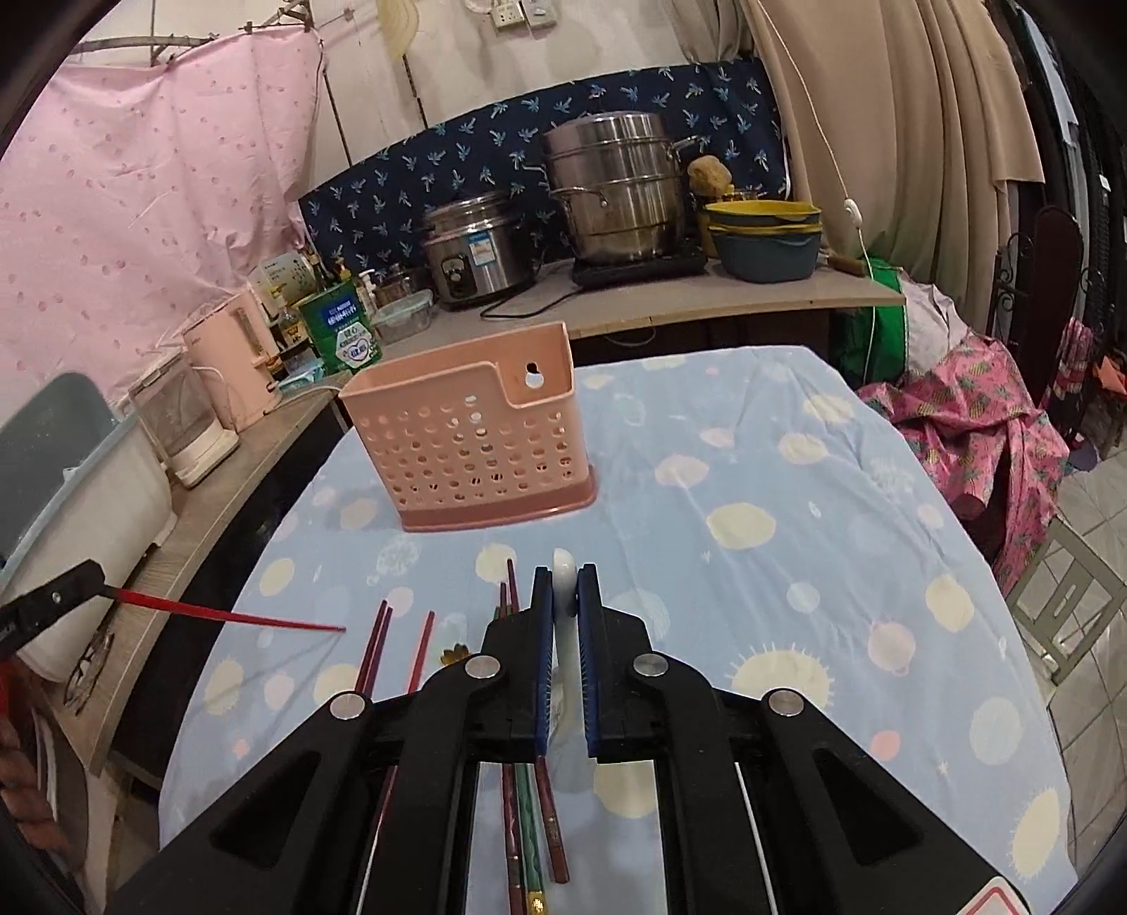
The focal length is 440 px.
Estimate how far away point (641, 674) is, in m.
0.068
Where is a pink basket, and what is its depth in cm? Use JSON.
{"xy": [469, 437], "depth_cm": 32.9}
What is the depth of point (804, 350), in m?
0.534
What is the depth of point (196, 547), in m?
0.387
